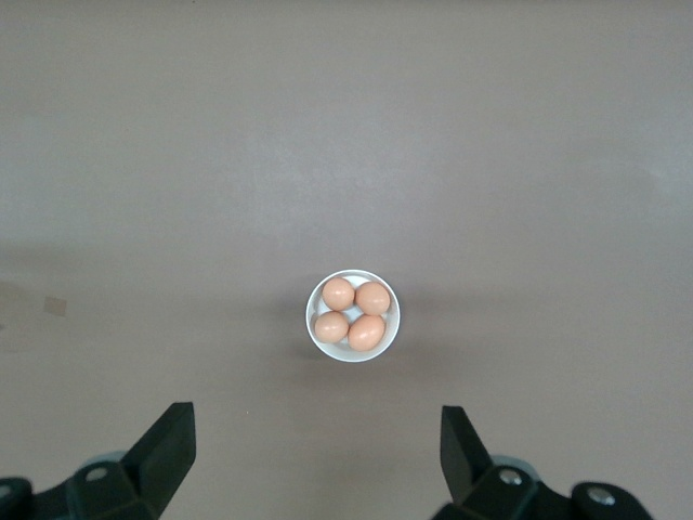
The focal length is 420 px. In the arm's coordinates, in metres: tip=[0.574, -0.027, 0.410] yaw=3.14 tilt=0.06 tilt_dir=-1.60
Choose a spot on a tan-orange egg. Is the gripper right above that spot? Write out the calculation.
Tan-orange egg: pixel (338, 291)
Going straight down, the gripper lands at: (337, 294)
Error right in the image ≈ 0.000 m
Error up in the image ≈ 0.003 m
Image right, in the arm's axes = (cos(yaw), sin(yaw)) = (cos(3.14), sin(3.14)) = (-1.000, 0.002)
Image up, in the arm's axes = (-sin(yaw), cos(yaw)) = (-0.002, -1.000)
Move = error right · image right + error up · image up = 0.000 · (-1.000, 0.002) + 0.003 · (-0.002, -1.000) = (0.000, -0.003) m
Goal = tip + move = (0.574, -0.027) + (0.000, -0.003) = (0.574, -0.030) m
Distance to move = √(0.000² + (-0.003)²) = 0.003 m
Lined up (within 0.02 m)? 0.003 < 0.02, so yes
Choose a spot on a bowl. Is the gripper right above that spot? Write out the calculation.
Bowl: pixel (340, 351)
Going straight down, the gripper lands at: (337, 294)
Error right in the image ≈ 0.001 m
Error up in the image ≈ -0.077 m
Image right, in the arm's axes = (cos(yaw), sin(yaw)) = (cos(3.14), sin(3.14)) = (-1.000, 0.002)
Image up, in the arm's axes = (-sin(yaw), cos(yaw)) = (-0.002, -1.000)
Move = error right · image right + error up · image up = 0.001 · (-1.000, 0.002) + (-0.077) · (-0.002, -1.000) = (-0.001, 0.077) m
Goal = tip + move = (0.574, -0.027) + (-0.001, 0.077) = (0.573, 0.050) m
Distance to move = √((-0.001)² + 0.077²) = 0.077 m
Lined up (within 0.02 m)? 0.077 ≥ 0.02, so no
